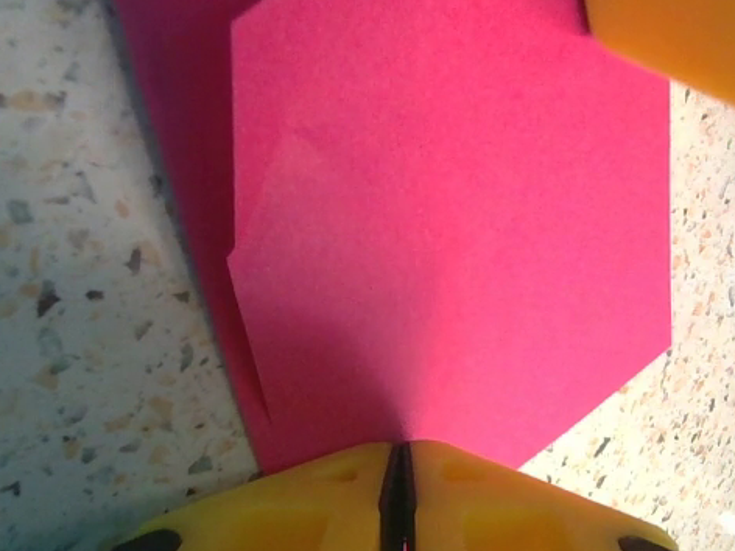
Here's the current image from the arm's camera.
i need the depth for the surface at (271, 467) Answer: Maybe 82mm.
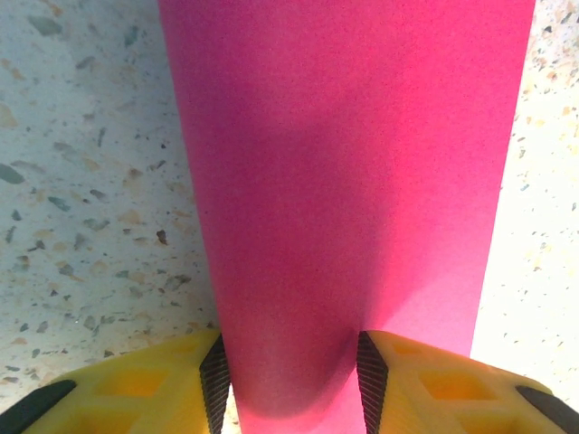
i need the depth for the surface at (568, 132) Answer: Maybe 102mm.
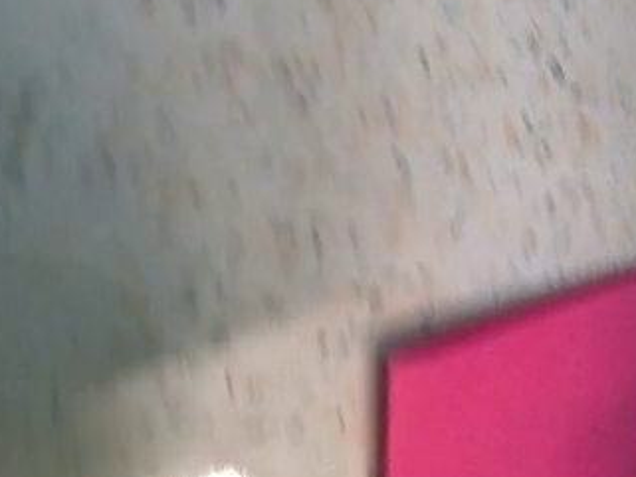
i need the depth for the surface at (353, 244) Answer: Maybe 121mm.
